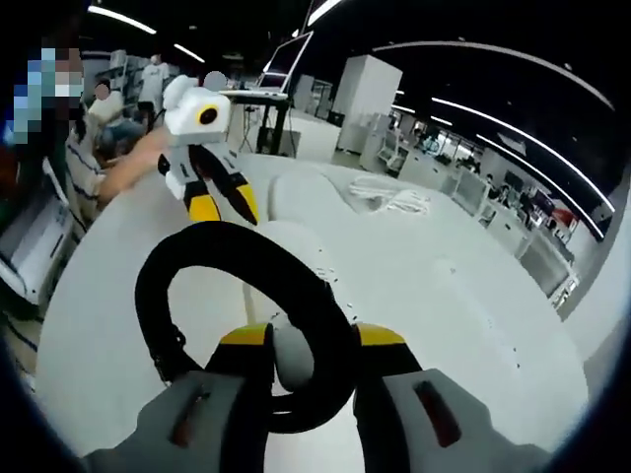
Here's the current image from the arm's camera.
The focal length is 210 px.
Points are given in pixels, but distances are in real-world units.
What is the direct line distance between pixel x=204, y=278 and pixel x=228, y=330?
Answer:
Around 0.07 m.
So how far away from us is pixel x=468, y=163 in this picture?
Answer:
Around 3.61 m.
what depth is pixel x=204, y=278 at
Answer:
Around 0.19 m.
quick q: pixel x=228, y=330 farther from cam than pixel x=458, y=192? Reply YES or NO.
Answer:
NO.
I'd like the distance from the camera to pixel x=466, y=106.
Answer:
Around 3.03 m.
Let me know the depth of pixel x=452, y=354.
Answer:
Around 0.18 m.
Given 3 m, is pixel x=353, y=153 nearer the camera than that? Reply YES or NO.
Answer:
NO.
